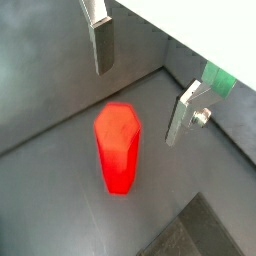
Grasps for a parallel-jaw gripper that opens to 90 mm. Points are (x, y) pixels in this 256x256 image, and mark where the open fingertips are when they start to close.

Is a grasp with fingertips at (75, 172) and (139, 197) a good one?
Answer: No

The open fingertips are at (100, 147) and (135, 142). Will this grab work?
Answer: No

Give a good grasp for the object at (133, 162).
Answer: [[88, 146], [147, 143]]

